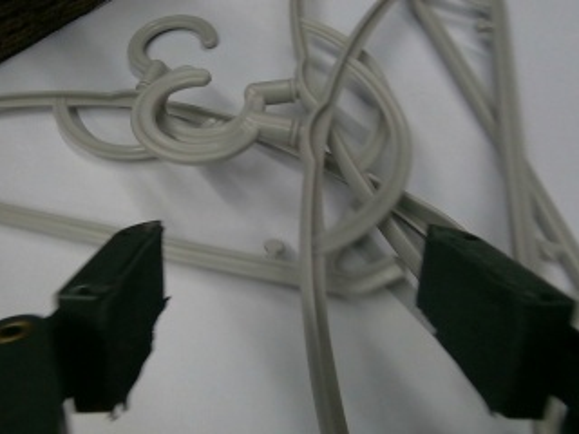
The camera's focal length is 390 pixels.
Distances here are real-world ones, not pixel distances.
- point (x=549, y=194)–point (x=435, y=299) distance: 16 centimeters.
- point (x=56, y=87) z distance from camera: 27 centimeters.
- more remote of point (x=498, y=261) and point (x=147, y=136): Point (x=147, y=136).
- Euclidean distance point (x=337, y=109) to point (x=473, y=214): 10 centimeters.
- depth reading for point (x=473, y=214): 21 centimeters.
